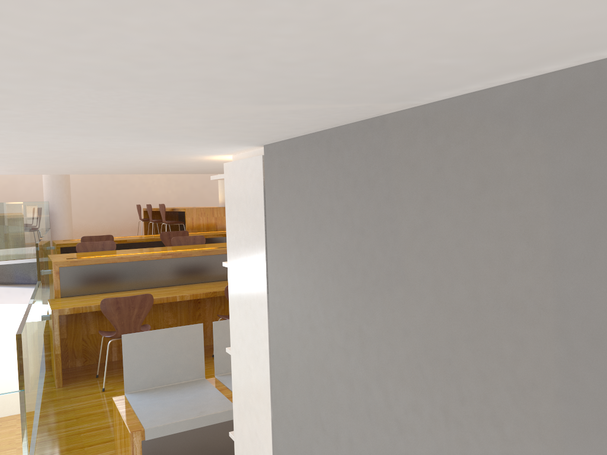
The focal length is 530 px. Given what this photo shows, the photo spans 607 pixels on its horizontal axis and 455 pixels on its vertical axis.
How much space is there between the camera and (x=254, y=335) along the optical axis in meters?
1.75

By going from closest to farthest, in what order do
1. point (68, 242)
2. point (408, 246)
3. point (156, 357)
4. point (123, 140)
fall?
point (408, 246) → point (123, 140) → point (156, 357) → point (68, 242)

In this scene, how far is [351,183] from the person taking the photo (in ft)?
3.91

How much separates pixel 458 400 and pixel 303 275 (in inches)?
23.1

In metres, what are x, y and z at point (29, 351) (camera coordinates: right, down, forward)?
(-1.56, 0.70, 2.99)

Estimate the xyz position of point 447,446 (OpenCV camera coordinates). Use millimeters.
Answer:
(263, 400, 959)

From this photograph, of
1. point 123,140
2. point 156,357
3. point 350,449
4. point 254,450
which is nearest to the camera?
point 350,449

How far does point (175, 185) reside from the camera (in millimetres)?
11755

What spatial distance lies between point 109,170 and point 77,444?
1.65 metres

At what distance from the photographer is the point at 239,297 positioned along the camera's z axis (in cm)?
185

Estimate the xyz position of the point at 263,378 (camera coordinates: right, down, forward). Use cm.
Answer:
(-13, 49, 170)

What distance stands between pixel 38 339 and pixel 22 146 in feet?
8.96

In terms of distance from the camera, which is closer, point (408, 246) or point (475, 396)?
point (475, 396)

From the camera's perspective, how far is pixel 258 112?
1006 mm

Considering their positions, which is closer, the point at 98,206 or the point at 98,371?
the point at 98,371

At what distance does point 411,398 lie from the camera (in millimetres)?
1043

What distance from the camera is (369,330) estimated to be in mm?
1160

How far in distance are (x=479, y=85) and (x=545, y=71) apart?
0.10 meters

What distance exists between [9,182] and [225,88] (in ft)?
36.0

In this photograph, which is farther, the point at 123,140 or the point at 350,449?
the point at 123,140

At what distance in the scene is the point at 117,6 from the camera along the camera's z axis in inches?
17.5

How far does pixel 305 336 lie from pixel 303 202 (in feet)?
1.19

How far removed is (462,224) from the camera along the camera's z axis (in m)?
0.90
